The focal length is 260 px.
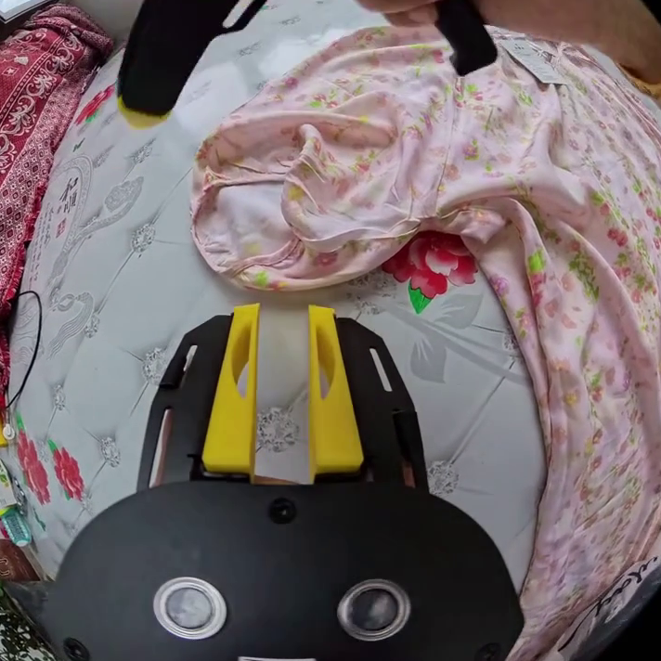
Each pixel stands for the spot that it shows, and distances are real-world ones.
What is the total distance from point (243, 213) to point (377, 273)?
3.99 inches

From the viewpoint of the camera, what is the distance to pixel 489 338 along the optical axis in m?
0.150

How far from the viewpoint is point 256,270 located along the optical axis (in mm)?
157

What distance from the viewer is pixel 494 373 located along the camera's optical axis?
147 mm

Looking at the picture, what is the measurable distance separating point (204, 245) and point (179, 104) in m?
0.253

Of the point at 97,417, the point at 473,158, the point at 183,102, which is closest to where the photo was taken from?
the point at 473,158

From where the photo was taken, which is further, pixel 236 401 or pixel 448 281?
pixel 448 281

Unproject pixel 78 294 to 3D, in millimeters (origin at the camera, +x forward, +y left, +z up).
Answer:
(194, 271, 34)

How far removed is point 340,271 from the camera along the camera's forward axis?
0.151 metres

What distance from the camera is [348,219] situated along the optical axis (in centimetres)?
14.8

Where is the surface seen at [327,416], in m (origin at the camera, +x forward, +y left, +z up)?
(0.076, 0.001, -0.026)

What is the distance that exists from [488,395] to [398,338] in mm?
69

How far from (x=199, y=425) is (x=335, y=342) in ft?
0.186

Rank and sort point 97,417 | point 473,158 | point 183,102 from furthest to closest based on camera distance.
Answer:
1. point 183,102
2. point 97,417
3. point 473,158

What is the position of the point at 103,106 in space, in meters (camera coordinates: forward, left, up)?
(0.252, 0.427, 0.438)

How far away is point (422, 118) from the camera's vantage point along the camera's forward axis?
0.146m

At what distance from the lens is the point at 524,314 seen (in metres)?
0.139

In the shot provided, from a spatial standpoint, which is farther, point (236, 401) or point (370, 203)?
point (370, 203)

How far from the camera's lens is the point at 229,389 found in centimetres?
7.7

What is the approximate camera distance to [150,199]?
7.66 inches

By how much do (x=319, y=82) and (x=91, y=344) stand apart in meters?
0.324

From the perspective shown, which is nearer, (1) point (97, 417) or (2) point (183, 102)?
(1) point (97, 417)

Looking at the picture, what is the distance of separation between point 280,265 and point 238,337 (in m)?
0.076
